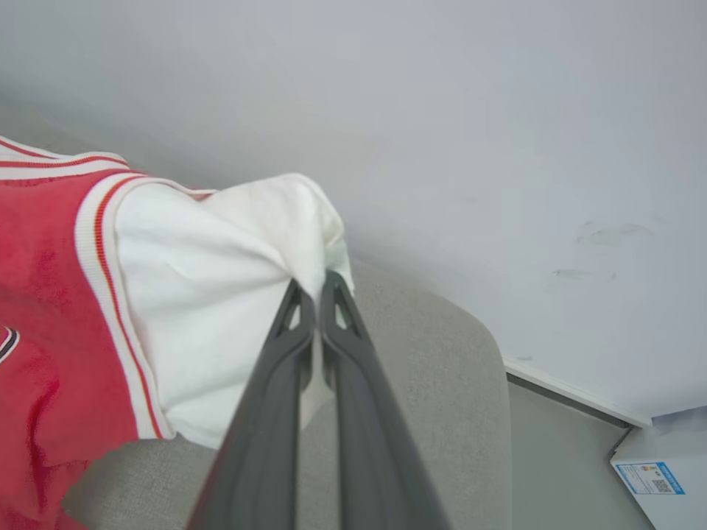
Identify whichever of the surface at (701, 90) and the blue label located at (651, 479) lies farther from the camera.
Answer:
Probably the blue label located at (651, 479).
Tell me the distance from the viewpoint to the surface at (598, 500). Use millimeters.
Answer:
Looks like 729 mm.
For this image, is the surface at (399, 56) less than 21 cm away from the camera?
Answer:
nope
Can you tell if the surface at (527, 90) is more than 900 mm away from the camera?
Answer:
nope
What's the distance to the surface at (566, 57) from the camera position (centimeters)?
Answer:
Maybe 36.7 cm.
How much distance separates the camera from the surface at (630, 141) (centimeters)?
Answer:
Roughly 41.6 cm.
